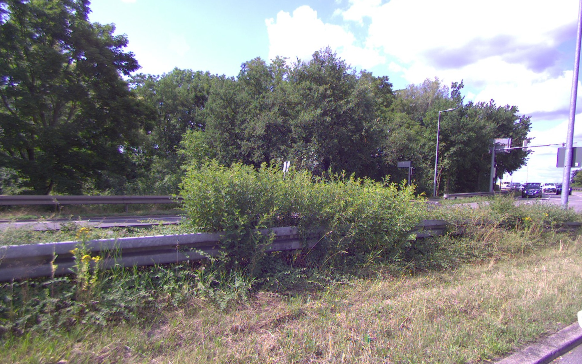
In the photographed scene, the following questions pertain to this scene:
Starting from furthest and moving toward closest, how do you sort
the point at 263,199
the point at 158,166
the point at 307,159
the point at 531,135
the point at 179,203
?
the point at 531,135, the point at 158,166, the point at 307,159, the point at 263,199, the point at 179,203

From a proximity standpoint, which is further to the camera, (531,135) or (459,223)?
(531,135)

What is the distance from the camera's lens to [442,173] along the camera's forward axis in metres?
41.8

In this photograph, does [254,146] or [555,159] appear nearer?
[555,159]

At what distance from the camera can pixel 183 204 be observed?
385cm

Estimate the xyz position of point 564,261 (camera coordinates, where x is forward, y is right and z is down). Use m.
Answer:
(5.73, 4.93, 1.37)

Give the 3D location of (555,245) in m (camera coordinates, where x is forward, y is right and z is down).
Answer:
(6.91, 5.74, 1.32)

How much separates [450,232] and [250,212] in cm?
411

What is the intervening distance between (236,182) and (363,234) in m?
1.98

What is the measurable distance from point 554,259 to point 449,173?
3649 centimetres

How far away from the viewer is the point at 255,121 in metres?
21.8

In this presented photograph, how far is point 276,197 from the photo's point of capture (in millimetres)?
3977

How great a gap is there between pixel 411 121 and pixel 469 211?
3560 centimetres

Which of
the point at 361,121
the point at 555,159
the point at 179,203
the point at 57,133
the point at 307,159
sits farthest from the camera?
the point at 361,121

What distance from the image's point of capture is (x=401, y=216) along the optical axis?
185 inches

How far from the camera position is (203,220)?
11.6ft

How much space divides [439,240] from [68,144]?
15.5 m

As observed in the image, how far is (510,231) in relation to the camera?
6.10 metres

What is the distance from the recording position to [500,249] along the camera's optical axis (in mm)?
5796

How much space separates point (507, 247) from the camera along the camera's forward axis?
19.9 ft

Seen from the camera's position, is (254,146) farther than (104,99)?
Yes

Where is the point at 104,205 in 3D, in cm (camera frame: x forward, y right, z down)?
(1321, -788, 94)

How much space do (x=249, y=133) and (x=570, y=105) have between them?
1870 centimetres
